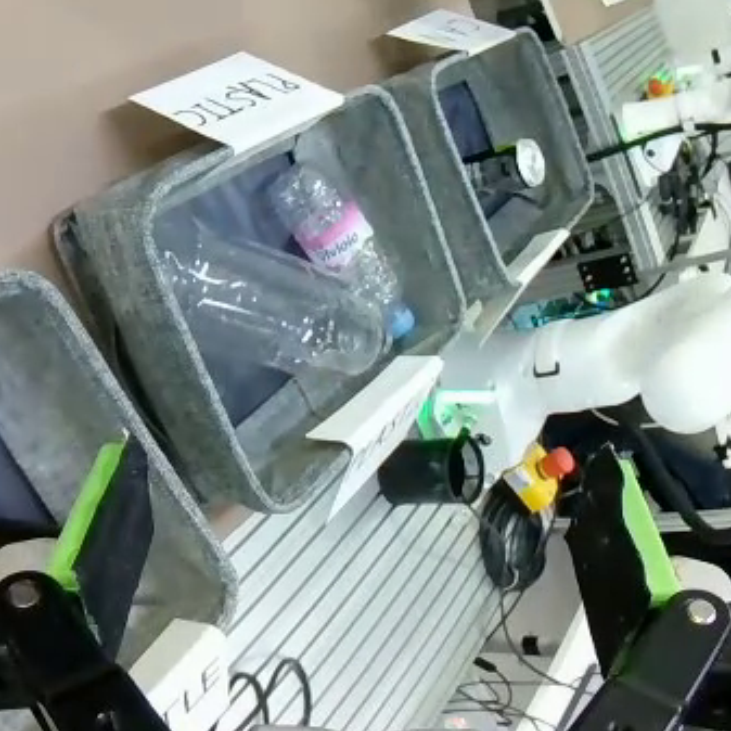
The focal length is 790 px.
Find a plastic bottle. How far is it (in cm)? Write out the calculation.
Pixel: (328, 222)
Edge pixels: (288, 174), (411, 328)
Size in the image = sqrt((411 - 288)^2 + (328 - 174)^2) = 197 px
Real size: about 16.9 cm
Depth = focal length * real size / size in the image = 790 * 16.9 / 197 = 67.8 cm
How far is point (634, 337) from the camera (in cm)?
85.4
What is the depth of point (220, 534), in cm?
55.6
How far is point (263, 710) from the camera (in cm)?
70.9
